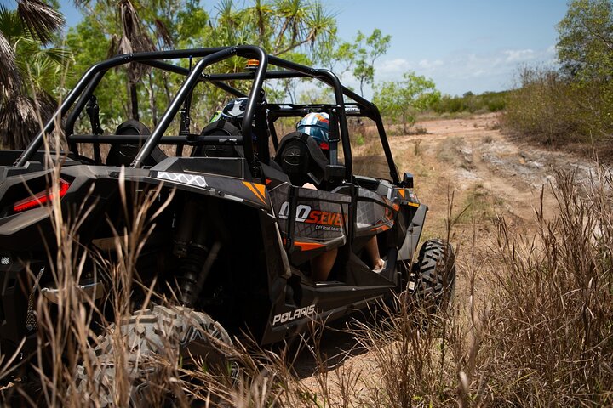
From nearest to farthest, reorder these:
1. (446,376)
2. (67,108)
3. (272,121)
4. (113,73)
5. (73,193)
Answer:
(73,193), (446,376), (67,108), (272,121), (113,73)

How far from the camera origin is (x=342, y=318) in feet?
16.9

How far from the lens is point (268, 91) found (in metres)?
20.2

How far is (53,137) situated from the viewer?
10.8ft

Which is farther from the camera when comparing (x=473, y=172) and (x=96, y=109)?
(x=473, y=172)

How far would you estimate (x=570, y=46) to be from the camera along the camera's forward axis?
49.2ft

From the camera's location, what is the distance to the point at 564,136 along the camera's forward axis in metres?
15.1

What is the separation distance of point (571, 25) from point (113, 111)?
2500cm

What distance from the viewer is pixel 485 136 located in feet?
64.9

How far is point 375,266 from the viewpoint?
4.65m

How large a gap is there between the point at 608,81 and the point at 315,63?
41.9 feet

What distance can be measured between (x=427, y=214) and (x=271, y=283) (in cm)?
834

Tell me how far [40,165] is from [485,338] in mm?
2358

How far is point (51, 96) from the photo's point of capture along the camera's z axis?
1000 cm

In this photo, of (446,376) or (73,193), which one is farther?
(446,376)

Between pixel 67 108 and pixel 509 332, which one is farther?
pixel 67 108

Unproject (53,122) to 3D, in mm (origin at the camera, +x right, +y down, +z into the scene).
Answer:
(-1541, -495, 3410)

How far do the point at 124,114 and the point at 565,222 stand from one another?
30112mm

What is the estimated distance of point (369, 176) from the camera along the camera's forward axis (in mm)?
5586

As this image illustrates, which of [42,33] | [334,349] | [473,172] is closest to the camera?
[334,349]

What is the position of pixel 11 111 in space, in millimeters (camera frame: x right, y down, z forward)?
(-4359, -1365, 8281)

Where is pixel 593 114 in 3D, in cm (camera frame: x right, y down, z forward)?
(660, -206, 1287)

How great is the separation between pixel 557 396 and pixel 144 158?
214 centimetres
